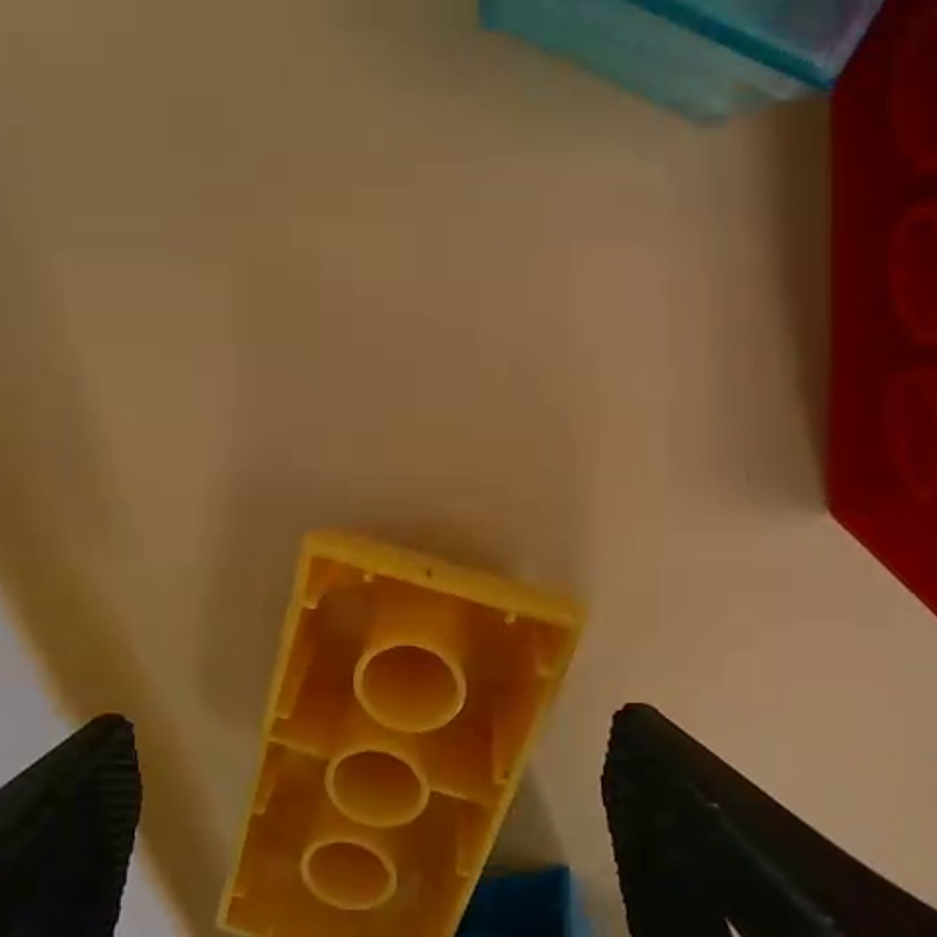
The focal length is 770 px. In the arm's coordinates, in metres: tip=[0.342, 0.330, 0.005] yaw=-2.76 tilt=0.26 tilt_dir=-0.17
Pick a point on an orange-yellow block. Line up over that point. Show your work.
Orange-yellow block: pixel (405, 736)
Going straight down, the gripper lands at: (373, 752)
Gap right in the image: about 0.003 m
Gap up in the image: about 0.001 m
Image right, in the arm's axes = (cos(yaw), sin(yaw)) = (cos(-2.76), sin(-2.76)) = (-0.928, -0.372)
Image up, in the arm's axes = (-sin(yaw), cos(yaw)) = (0.372, -0.928)
Move = gap right * image right + gap up * image up = 0.003 * (-0.928, -0.372) + 0.001 * (0.372, -0.928) = (-0.002, -0.002) m
New position = tip + move = (0.342, 0.330) + (-0.002, -0.002) = (0.340, 0.328) m
Length of the move = sqrt((-0.002)^2 + (-0.002)^2) = 0.003 m
Lined up already (within 0.02 m)? 0.003 < 0.02, so yes
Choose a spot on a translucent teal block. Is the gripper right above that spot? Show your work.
Translucent teal block: pixel (686, 40)
Going straight down, the gripper lands at: (373, 752)
Gap right in the image: about 0.028 m
Gap up in the image: about 0.078 m
Image right, in the arm's axes = (cos(yaw), sin(yaw)) = (cos(-2.76), sin(-2.76)) = (-0.928, -0.372)
Image up, in the arm's axes = (-sin(yaw), cos(yaw)) = (0.372, -0.928)
Move = gap right * image right + gap up * image up = 0.028 * (-0.928, -0.372) + 0.078 * (0.372, -0.928) = (0.003, -0.083) m
New position = tip + move = (0.342, 0.330) + (0.003, -0.083) = (0.345, 0.247) m
Length of the move = sqrt(0.003^2 + (-0.083)^2) = 0.083 m
Lined up (within 0.02 m)? 0.083 >= 0.02, so no
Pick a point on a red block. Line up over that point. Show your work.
Red block: pixel (920, 373)
Going straight down, the gripper lands at: (373, 752)
Gap right in the image: about 0.054 m
Gap up in the image: about 0.048 m
Image right, in the arm's axes = (cos(yaw), sin(yaw)) = (cos(-2.76), sin(-2.76)) = (-0.928, -0.372)
Image up, in the arm's axes = (-sin(yaw), cos(yaw)) = (0.372, -0.928)
Move = gap right * image right + gap up * image up = 0.054 * (-0.928, -0.372) + 0.048 * (0.372, -0.928) = (-0.032, -0.065) m
New position = tip + move = (0.342, 0.330) + (-0.032, -0.065) = (0.310, 0.265) m
Length of the move = sqrt((-0.032)^2 + (-0.065)^2) = 0.072 m
Lined up already (within 0.02 m)? 0.072 >= 0.02, so no
